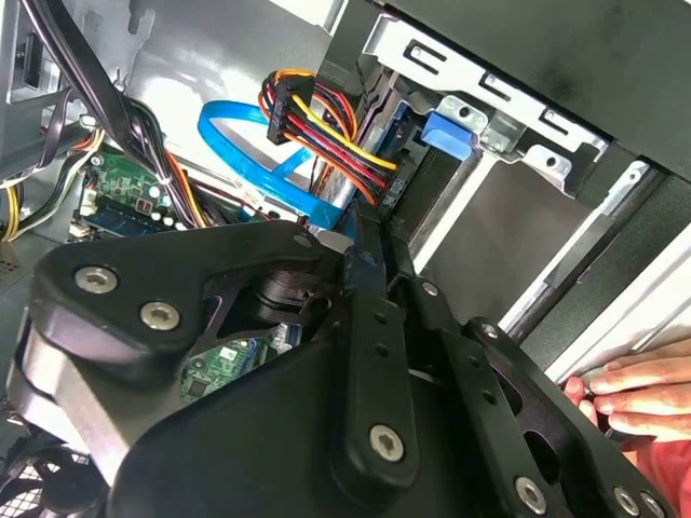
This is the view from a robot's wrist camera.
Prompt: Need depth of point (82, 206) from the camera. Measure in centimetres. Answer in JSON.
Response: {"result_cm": 29}

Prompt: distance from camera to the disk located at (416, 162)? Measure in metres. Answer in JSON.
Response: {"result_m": 0.15}

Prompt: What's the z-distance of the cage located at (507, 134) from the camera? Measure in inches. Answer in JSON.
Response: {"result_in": 6}

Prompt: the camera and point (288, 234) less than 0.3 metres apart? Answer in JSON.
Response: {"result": true}

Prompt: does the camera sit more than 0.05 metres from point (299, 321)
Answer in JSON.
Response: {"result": true}

